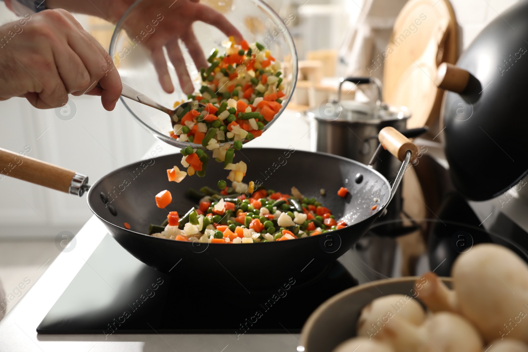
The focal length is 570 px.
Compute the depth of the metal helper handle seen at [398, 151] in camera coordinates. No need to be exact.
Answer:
~22 in.
